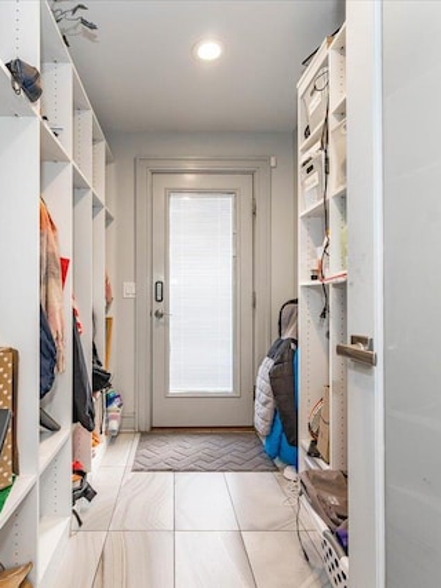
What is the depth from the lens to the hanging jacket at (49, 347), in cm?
143.7
